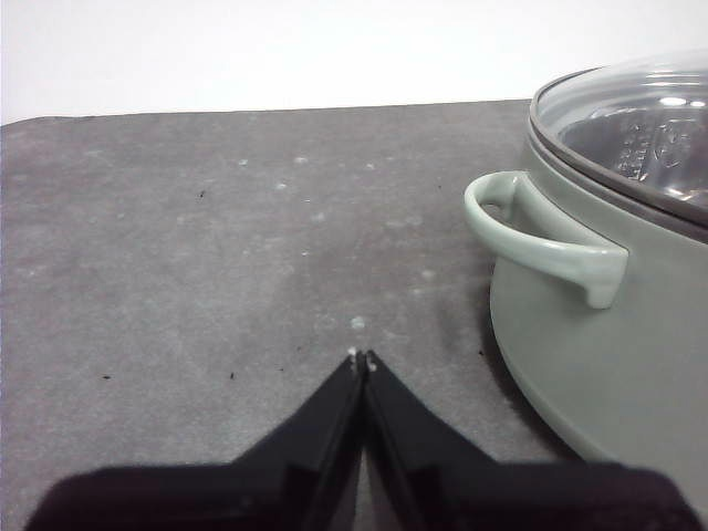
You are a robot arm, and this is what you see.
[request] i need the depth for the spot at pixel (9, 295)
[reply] Around 364 mm.
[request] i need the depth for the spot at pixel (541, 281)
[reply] Around 208 mm.
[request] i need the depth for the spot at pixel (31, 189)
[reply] Around 520 mm.
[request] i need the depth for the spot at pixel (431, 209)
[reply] Around 453 mm.
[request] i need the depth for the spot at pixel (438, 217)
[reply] Around 440 mm.
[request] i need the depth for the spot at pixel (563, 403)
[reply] Around 216 mm.
